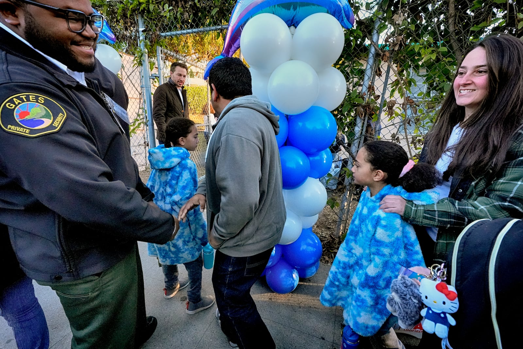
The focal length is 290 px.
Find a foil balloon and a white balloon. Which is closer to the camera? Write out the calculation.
Foil balloon: pixel (106, 32), depth ~ 186.6 cm
White balloon: pixel (265, 42), depth ~ 132.9 cm
Depths: 132.9 < 186.6
Closer: white balloon
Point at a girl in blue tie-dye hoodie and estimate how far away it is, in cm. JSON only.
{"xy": [170, 201], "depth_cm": 146.1}
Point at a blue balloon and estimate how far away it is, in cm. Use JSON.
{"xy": [312, 130], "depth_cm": 146.3}
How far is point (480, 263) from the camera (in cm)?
66.8
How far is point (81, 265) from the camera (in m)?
0.912
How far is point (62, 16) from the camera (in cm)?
84.4
